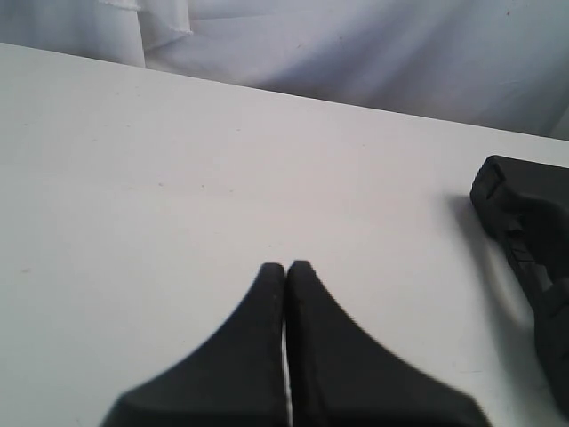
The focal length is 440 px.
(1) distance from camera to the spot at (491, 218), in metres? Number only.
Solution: 0.431
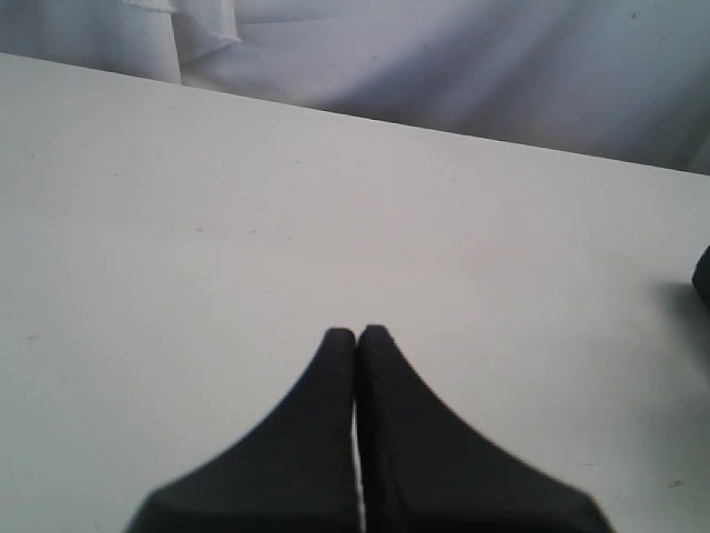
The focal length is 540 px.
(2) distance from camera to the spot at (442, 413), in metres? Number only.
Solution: 0.081
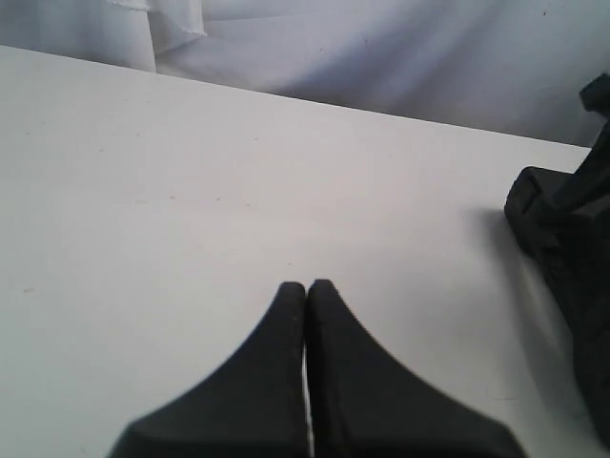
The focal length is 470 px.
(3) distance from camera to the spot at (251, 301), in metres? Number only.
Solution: 0.354
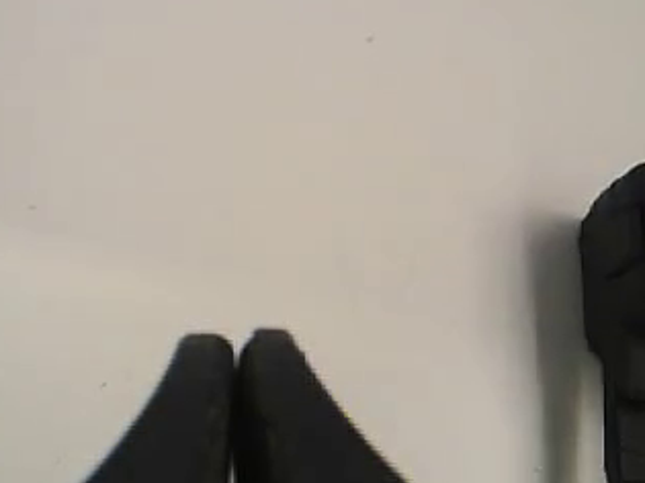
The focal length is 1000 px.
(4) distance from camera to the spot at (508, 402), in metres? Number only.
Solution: 0.466
